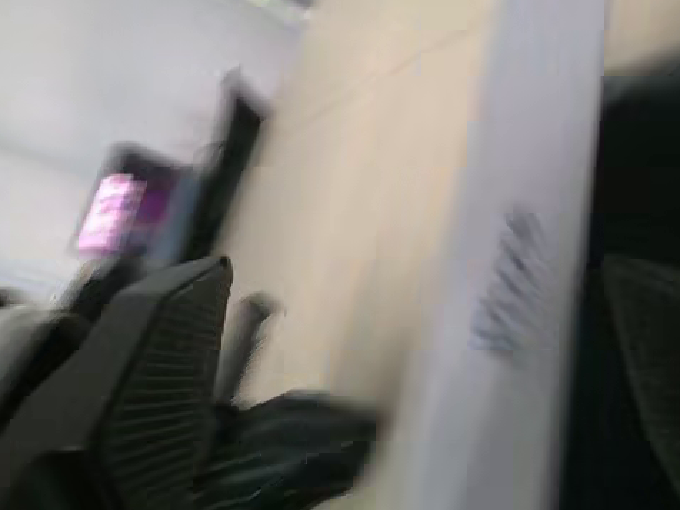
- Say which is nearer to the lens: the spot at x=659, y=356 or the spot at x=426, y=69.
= spot at x=659, y=356
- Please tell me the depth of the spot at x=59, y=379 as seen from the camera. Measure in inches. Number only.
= 2.6
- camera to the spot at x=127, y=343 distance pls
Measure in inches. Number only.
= 2.7
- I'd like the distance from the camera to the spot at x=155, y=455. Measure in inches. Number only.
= 2.8
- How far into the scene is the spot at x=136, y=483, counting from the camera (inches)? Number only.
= 2.6
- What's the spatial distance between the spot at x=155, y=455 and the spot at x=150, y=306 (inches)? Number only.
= 0.7
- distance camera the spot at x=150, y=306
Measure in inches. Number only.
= 2.9
